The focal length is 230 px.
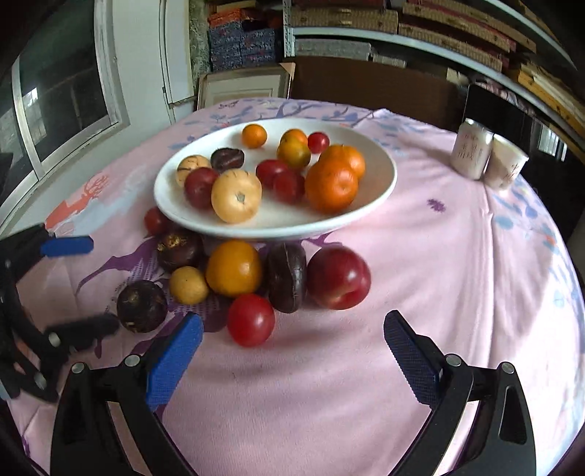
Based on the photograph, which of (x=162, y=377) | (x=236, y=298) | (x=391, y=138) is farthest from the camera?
(x=391, y=138)

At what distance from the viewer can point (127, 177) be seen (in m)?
0.273

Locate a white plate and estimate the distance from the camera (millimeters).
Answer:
(369, 204), 153 millimeters

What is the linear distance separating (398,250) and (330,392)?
0.124 metres

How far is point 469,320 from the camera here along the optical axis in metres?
0.127

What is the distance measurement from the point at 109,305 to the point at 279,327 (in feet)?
0.487

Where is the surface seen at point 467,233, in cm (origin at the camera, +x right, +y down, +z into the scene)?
(18.4, -1.8, 18.8)

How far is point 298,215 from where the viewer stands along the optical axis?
193 millimetres

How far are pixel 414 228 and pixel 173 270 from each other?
212 mm

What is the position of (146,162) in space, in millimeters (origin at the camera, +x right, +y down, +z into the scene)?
(-251, -149, 303)

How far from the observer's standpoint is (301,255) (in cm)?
12.7

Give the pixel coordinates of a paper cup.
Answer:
(506, 164)

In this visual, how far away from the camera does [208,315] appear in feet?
0.464

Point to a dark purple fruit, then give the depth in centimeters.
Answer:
(142, 305), 12.0 centimeters

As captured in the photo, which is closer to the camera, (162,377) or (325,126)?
(162,377)

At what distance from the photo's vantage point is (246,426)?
0.309 feet

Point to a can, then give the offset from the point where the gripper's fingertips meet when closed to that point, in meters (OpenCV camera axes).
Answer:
(471, 148), offset (0.270, -0.191, 0.107)

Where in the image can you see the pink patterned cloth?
(456,275)

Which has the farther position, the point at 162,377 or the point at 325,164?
the point at 325,164

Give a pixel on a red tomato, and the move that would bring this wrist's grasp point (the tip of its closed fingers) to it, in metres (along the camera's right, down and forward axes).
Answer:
(251, 319), offset (-0.024, 0.001, -0.014)

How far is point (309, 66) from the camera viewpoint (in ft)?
2.838

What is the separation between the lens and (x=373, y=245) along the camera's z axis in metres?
0.179

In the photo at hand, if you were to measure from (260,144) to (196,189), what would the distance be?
0.145 meters
